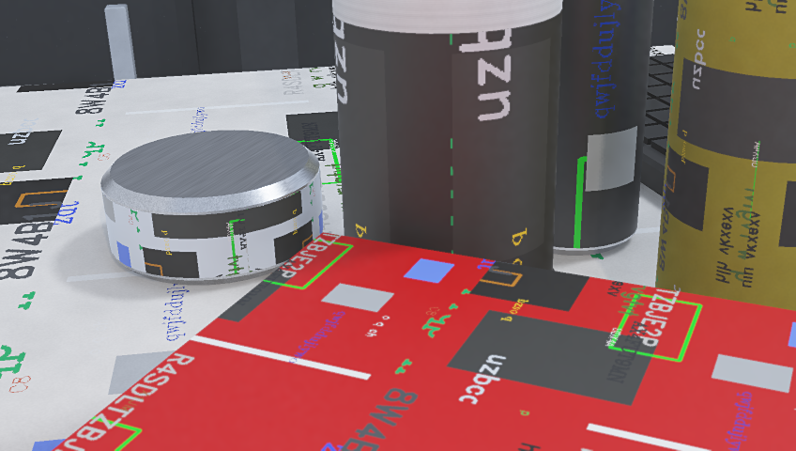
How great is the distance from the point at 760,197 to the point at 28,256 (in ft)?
0.913

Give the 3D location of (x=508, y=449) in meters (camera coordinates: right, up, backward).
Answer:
(0.019, -0.039, -0.176)

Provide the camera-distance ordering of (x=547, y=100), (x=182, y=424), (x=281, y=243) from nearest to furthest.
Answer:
(x=182, y=424)
(x=547, y=100)
(x=281, y=243)

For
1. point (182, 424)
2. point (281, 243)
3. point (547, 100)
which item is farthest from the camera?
point (281, 243)

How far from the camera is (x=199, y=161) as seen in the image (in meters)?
0.400

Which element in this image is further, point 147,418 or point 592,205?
point 592,205

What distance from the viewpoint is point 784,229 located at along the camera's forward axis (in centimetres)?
27.8

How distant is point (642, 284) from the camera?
0.370 m

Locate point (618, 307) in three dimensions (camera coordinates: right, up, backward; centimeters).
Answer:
(4.8, -1.8, -22.2)

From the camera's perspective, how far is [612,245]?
390 millimetres

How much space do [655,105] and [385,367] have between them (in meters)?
0.346

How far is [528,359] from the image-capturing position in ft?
0.667

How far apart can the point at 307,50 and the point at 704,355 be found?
3234mm

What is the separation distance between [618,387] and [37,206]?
333mm

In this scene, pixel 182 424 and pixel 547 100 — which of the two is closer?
pixel 182 424

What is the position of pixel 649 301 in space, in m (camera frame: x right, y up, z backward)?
(0.055, -0.017, -0.224)

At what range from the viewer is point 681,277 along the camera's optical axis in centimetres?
30.2

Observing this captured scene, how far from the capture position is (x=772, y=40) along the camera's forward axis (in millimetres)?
260

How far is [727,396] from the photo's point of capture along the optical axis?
19.0 cm

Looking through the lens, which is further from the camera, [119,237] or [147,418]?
[119,237]

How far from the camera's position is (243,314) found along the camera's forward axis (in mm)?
224

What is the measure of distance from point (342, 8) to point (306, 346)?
0.090 m

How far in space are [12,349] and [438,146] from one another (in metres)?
0.174
